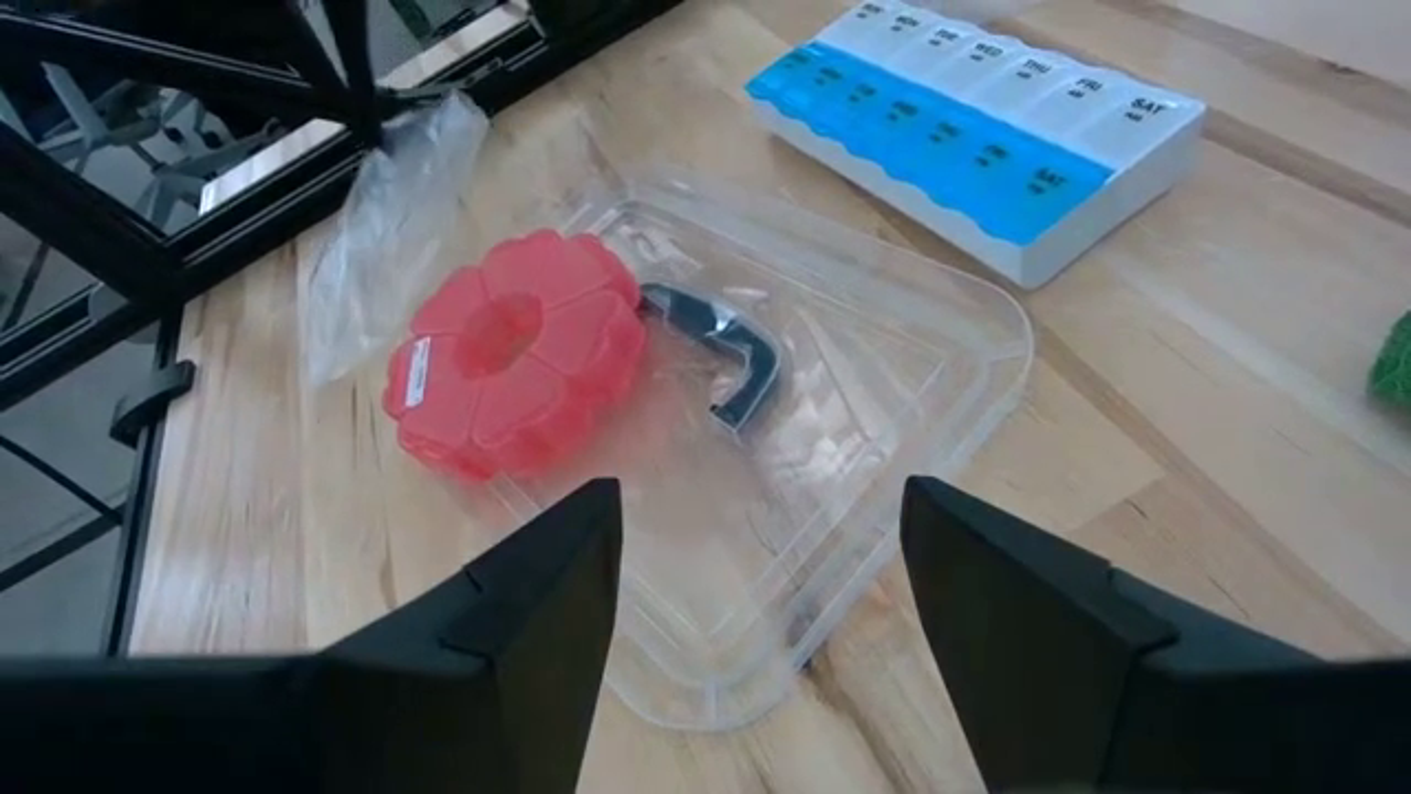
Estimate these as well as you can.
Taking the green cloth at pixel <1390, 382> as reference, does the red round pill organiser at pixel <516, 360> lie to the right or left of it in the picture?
left
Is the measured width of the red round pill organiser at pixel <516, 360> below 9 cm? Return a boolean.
false
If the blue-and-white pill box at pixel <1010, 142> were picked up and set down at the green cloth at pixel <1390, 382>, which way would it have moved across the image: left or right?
right
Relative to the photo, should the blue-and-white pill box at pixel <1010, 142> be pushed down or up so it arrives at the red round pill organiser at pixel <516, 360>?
down
